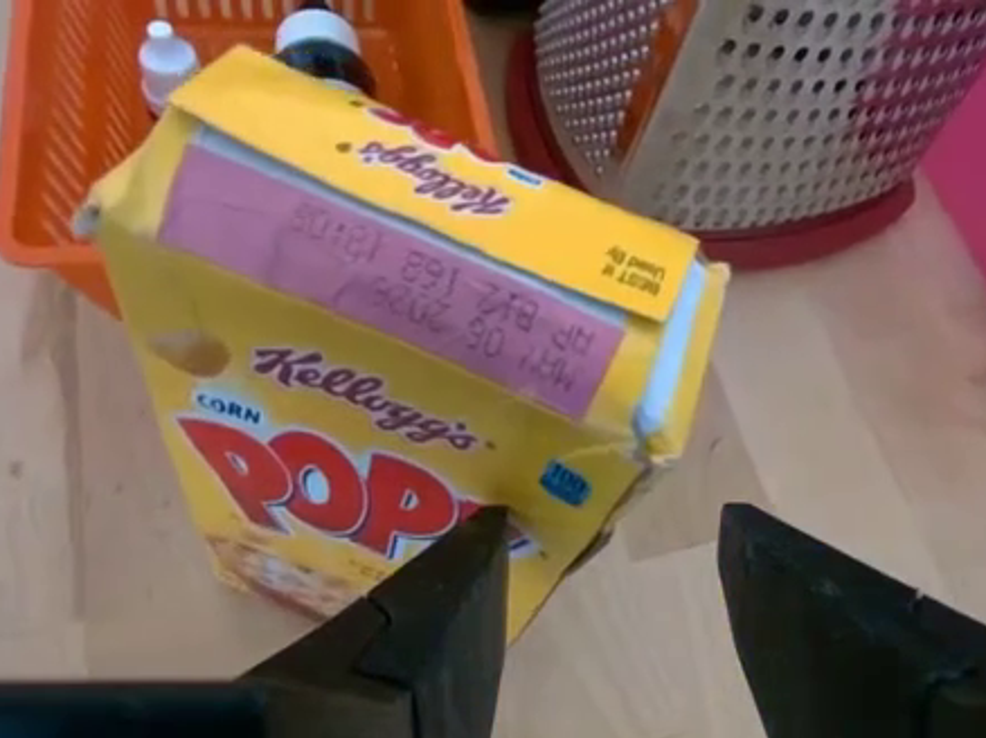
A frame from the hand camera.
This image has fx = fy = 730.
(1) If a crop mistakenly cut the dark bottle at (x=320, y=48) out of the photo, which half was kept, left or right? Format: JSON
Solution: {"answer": "right"}
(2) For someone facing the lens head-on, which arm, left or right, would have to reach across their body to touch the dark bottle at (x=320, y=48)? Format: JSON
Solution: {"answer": "left"}
